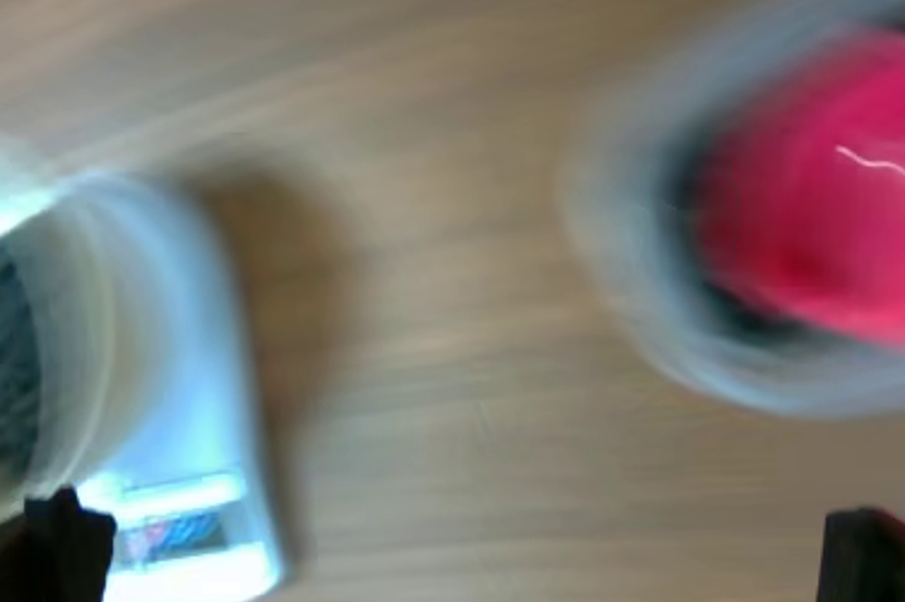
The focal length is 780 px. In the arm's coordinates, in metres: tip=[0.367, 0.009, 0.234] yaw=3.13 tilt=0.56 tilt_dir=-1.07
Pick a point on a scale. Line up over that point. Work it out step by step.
Scale: at (179, 487)
Going straight down, the gripper lands at: (640, 370)
Offset right in the picture ≈ -0.214 m
Offset up in the picture ≈ -0.061 m
Picture right, in the arm's axes = (cos(yaw), sin(yaw)) = (cos(3.13), sin(3.13)) = (-1.000, 0.012)
Picture up, in the arm's axes = (-sin(yaw), cos(yaw)) = (-0.012, -1.000)
Move = offset right * picture right + offset up * picture up = -0.214 * (-1.000, 0.012) + (-0.061) * (-0.012, -1.000) = (0.215, 0.058) m
Target = tip + move = (0.367, 0.009) + (0.215, 0.058) = (0.582, 0.067) m
Distance to move = sqrt(0.215^2 + 0.058^2) = 0.223 m
Lined up already (within 0.02 m)? 0.223 >= 0.02, so no
